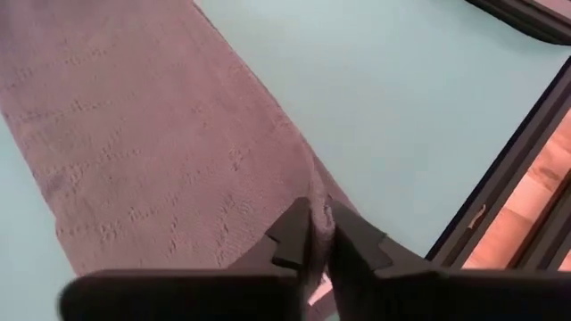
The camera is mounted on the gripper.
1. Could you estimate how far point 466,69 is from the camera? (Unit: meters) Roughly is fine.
approx. 0.28 m
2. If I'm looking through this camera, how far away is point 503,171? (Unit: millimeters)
approx. 245 mm
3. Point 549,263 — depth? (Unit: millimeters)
approx. 216 mm
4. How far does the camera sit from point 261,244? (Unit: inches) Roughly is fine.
approx. 3 in
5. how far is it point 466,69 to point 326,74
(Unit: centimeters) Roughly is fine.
approx. 14 cm
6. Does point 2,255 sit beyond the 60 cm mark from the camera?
nope
